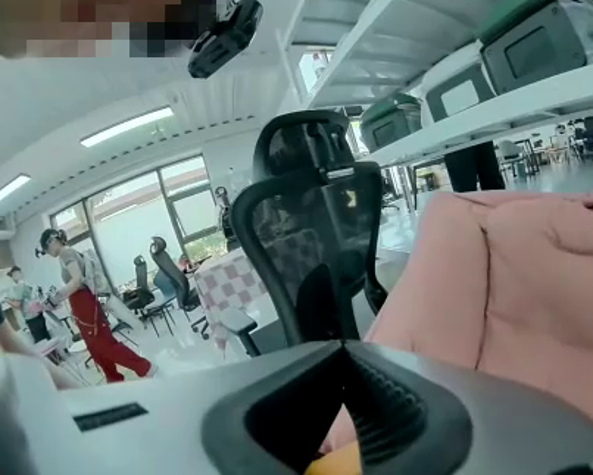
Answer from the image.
What's the distance from my viewpoint to the spot at pixel <265, 212>?
[1] 48 cm
[2] 95 cm
1
Can you see whether the spot at pixel <437, 75> or the spot at pixel <495, 219> is farther from the camera?
[1] the spot at pixel <495, 219>
[2] the spot at pixel <437, 75>
2
depth from camera for the spot at pixel <178, 113>
[1] 307 cm
[2] 191 cm
1
Tell me the distance from the viewpoint to the spot at pixel <448, 324>.
[1] 10 cm
[2] 29 cm
[3] 17 cm
2
hey which is further back, the spot at pixel <464, 324> or the spot at pixel <200, 109>
[1] the spot at pixel <200, 109>
[2] the spot at pixel <464, 324>
1
Calculate the distance from the spot at pixel <437, 75> to the spot at pixel <448, 324>.
[1] 36 cm
[2] 17 cm
[3] 9 cm
[4] 73 cm
4
